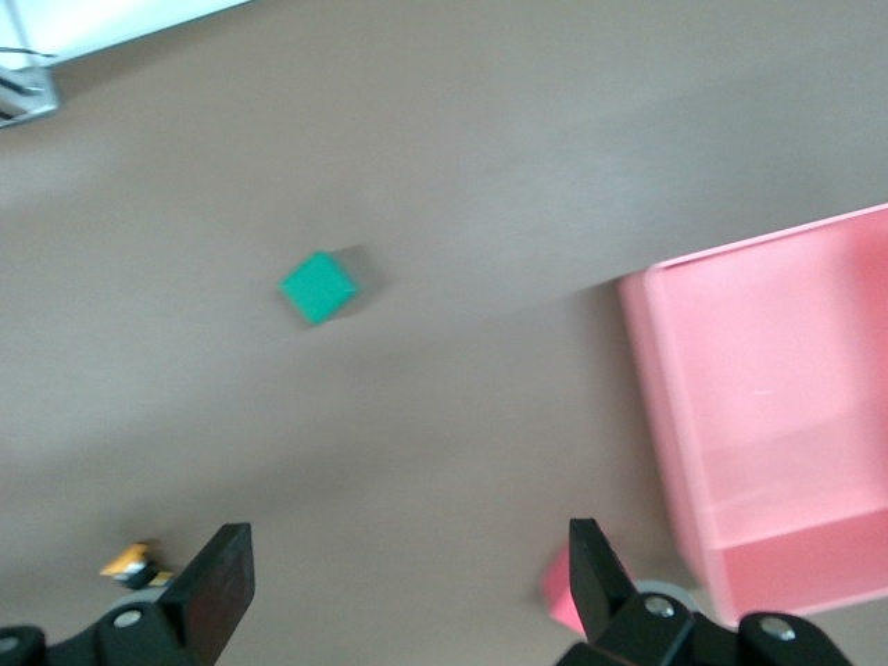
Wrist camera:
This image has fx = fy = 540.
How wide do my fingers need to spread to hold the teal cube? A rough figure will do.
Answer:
54 mm.
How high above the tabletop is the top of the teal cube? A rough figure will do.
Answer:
52 mm.
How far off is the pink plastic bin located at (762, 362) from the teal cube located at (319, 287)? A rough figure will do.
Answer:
436 mm.
